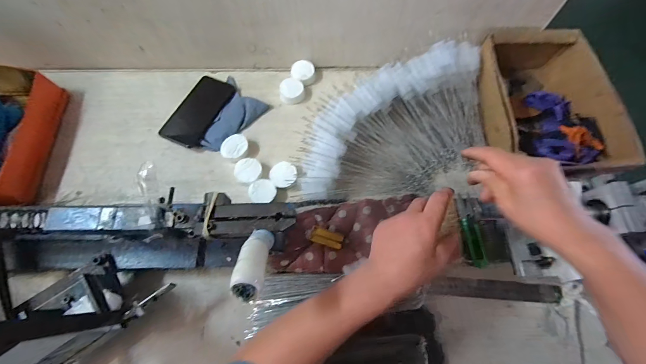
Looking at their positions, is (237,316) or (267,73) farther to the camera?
(267,73)

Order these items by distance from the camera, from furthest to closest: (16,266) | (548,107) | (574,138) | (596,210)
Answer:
(548,107) > (574,138) > (16,266) > (596,210)

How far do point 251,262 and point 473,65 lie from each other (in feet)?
1.720

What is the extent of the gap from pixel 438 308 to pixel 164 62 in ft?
2.288

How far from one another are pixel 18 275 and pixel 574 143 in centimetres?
88.2

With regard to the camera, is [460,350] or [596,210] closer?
[596,210]

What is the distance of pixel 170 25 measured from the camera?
525 millimetres

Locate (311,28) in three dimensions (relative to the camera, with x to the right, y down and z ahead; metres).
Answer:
(-0.021, -0.286, 0.527)

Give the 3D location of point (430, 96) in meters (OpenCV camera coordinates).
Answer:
(0.196, -0.154, 0.511)

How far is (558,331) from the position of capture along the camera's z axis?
436 mm

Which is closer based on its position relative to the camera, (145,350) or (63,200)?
(145,350)

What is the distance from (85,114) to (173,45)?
217 millimetres

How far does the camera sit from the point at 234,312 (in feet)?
1.435

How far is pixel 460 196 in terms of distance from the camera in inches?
18.42

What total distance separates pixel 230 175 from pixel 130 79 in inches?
11.51

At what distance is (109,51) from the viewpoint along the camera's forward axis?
0.564m

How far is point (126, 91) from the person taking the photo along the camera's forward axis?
1.846ft

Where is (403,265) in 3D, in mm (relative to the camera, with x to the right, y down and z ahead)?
(81, 84, 282)

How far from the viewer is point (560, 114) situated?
520 millimetres

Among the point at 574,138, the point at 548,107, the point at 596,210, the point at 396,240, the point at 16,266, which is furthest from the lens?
the point at 548,107

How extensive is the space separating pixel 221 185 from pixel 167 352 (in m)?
0.270

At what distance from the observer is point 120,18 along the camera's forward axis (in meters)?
0.510

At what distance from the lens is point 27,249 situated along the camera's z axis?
414 mm
